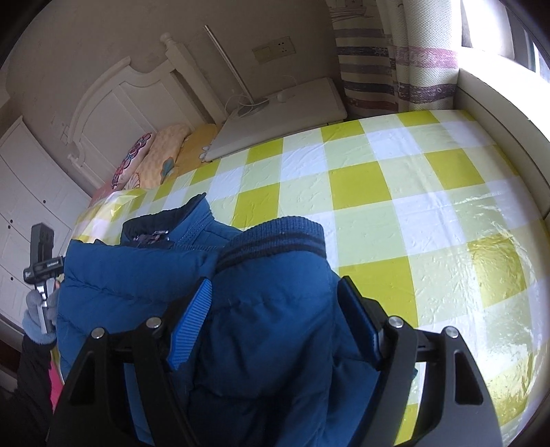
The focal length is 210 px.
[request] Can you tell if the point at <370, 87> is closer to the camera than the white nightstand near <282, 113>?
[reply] yes
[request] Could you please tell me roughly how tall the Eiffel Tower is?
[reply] The Eiffel Tower is about 330 metres tall.
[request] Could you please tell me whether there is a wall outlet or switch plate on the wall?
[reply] Yes, there is a plate on the wall above the bedside surface.
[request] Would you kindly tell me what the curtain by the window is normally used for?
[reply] Blocking light and giving privacy.
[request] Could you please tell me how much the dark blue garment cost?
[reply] Sorry, the photo can't show that.
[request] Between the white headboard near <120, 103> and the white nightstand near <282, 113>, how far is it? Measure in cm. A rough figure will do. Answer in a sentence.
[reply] The direct distance between the white nightstand near <282, 113> and the white headboard near <120, 103> works out to 101 centimeters.
